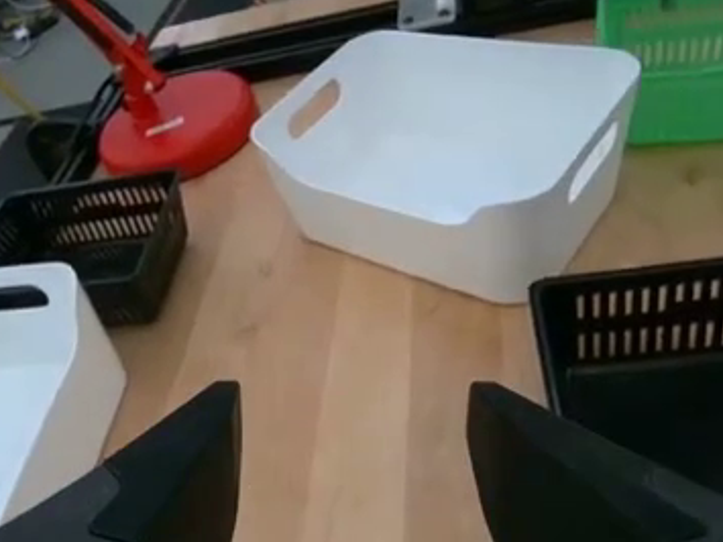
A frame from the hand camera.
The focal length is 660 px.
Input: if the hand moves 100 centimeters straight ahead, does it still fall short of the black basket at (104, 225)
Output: nope
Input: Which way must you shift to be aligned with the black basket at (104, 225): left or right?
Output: The black basket at (104, 225)? left.
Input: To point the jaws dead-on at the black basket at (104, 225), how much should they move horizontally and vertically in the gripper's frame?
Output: You'd move 15.1 centimeters left and 5.9 centimeters down.
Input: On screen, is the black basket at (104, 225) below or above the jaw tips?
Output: The black basket at (104, 225) appears above the jaw tips in the picture.
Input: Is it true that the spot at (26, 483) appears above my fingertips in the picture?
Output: Nope.
